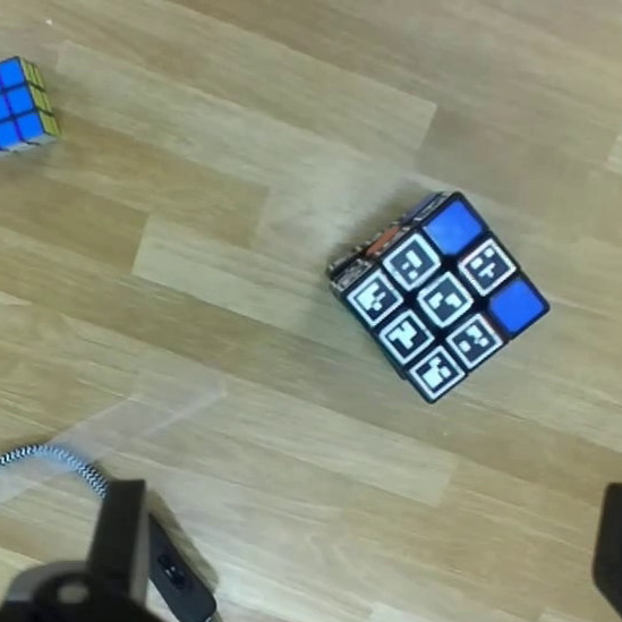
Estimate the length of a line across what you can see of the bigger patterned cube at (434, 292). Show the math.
True size ≈ 5.6 cm
Opposite edges: (375, 340), (500, 241)
Apparent size = sqrt((500 - 375)^2 + (340 - 241)^2) = 159 px
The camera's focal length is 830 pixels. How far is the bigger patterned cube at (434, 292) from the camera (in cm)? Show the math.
Depth = focal length * true size / apparent size = 830 * 5.6 / 159 = 29.2 cm
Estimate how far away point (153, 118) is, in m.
0.337
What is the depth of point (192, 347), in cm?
36.3
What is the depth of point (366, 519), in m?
0.381
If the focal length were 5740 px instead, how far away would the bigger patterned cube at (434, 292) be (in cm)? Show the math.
Depth = focal length * true size / apparent size = 5740 * 5.6 / 159 = 202.2 cm
